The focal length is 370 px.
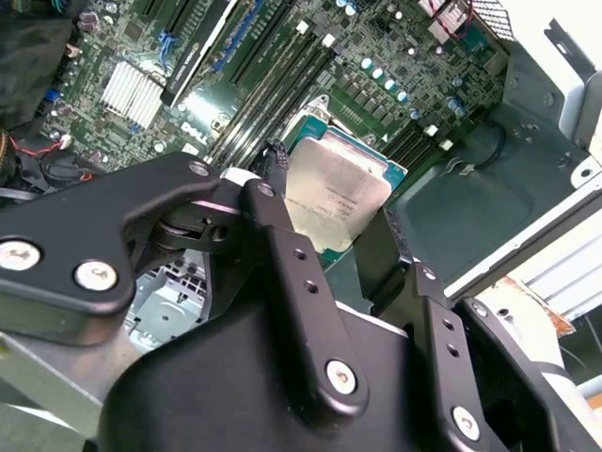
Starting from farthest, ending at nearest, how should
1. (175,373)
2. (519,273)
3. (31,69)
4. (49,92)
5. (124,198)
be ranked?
(519,273) → (49,92) → (31,69) → (124,198) → (175,373)

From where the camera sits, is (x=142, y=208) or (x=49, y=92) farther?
(x=49, y=92)

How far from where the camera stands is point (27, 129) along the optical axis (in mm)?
322

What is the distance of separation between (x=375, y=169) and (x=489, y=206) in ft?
0.51

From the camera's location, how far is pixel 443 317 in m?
0.10

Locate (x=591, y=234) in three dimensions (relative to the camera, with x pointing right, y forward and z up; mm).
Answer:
(324, 410, -12)

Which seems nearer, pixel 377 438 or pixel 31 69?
pixel 377 438

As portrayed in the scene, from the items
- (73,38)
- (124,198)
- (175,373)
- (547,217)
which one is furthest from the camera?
(73,38)

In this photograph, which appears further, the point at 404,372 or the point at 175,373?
the point at 404,372

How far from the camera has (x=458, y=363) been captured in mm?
83

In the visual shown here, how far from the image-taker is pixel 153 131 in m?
0.34

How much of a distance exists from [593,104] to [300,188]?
15.4 centimetres

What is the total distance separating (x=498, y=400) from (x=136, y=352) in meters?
0.09

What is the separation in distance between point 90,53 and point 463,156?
32.7 centimetres

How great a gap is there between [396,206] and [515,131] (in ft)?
0.41

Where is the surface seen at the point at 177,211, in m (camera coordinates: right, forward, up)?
(-0.032, 0.098, 0.003)

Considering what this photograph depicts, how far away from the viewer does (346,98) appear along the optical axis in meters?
0.32

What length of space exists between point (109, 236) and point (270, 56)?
273 millimetres

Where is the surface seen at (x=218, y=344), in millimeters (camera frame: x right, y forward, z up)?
(-14, 65, -21)

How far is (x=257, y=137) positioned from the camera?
1.117 ft

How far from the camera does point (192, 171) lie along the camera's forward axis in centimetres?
10.2

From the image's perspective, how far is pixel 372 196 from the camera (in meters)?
0.15

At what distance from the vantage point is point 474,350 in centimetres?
10.6
